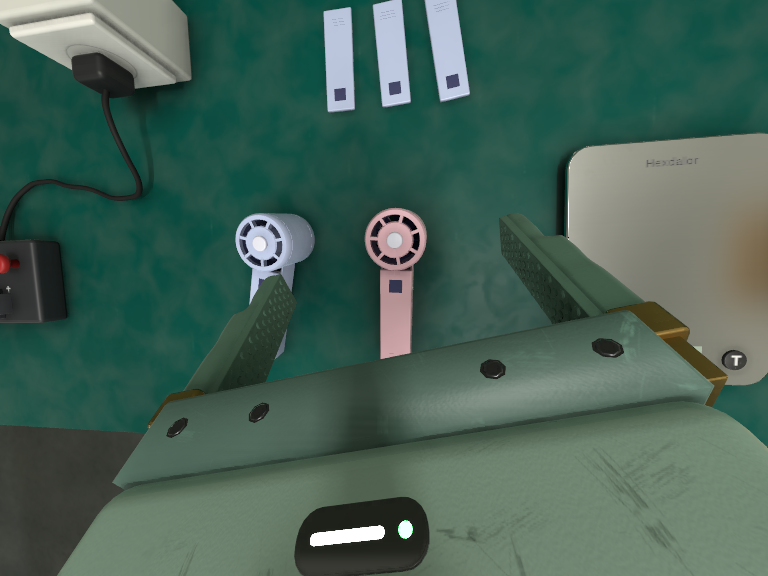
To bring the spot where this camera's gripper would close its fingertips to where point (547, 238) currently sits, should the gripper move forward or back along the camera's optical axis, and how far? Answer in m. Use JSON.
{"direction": "back", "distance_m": 0.041}

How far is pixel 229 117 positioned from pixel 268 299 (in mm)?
301

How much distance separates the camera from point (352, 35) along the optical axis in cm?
30.5

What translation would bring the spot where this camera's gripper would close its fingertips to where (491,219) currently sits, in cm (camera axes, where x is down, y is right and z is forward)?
(-5.7, 10.7, 14.9)

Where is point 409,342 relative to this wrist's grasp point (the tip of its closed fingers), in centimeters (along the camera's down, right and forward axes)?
(6.5, 2.2, 13.4)

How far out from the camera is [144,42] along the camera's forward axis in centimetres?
27.7

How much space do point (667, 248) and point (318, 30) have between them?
0.401 metres

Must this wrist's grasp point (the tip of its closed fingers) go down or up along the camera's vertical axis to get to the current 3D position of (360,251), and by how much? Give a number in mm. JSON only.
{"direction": "up", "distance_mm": 27}

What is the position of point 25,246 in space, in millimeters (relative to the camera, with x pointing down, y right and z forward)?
(-49, -420, 347)

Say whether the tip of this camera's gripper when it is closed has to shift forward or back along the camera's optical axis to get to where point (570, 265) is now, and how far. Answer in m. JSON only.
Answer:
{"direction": "back", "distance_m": 0.057}

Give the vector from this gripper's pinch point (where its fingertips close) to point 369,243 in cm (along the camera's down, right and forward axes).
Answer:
(-2.6, -1.5, 10.3)

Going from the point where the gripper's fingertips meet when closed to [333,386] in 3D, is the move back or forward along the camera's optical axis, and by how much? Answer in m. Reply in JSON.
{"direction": "back", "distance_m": 0.087}

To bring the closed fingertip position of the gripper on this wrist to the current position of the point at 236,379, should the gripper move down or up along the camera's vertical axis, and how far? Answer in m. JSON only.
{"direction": "down", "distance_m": 0.045}

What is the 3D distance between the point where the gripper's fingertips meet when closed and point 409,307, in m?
0.131

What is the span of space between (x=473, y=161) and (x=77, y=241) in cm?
48.5

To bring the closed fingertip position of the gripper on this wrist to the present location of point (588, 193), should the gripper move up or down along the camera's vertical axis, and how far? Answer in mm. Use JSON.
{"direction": "up", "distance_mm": 74}

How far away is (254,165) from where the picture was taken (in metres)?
0.332

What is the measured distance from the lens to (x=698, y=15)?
264mm

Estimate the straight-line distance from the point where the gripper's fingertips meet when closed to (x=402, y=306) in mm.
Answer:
130

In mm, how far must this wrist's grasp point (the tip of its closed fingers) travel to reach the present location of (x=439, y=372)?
97
